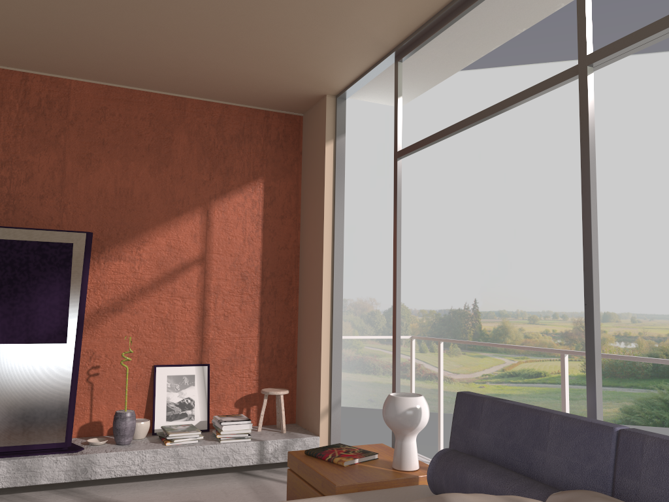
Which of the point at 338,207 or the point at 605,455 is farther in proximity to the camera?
the point at 338,207

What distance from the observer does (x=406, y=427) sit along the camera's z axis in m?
2.66

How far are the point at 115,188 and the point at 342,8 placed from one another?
244 cm

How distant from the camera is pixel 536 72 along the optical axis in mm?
21154

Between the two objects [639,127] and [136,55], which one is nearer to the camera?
[136,55]

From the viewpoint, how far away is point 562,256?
66.4 ft

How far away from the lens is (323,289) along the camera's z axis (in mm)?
4856

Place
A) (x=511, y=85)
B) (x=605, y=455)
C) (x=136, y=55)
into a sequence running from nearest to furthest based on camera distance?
(x=605, y=455) → (x=136, y=55) → (x=511, y=85)

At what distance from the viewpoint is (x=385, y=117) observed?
22.5 m

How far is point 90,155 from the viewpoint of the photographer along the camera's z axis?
476 cm

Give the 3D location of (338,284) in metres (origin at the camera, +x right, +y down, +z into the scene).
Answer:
(0.03, 0.28, 4.88)

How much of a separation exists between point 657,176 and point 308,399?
1887 centimetres

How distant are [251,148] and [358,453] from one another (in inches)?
127

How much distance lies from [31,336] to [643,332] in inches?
779

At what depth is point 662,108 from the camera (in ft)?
65.2

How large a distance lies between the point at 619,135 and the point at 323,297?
61.7 feet

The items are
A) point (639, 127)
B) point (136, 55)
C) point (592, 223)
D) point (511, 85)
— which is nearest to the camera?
point (592, 223)

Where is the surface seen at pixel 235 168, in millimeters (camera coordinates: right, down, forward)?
(-895, -747, 5239)

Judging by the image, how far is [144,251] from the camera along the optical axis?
4.86 meters

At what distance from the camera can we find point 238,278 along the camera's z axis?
5.16 m

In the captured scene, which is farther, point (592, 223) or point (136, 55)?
point (136, 55)

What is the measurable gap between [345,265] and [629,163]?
10.7 m

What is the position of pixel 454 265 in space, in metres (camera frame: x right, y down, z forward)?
(4.40, 0.52, 21.25)
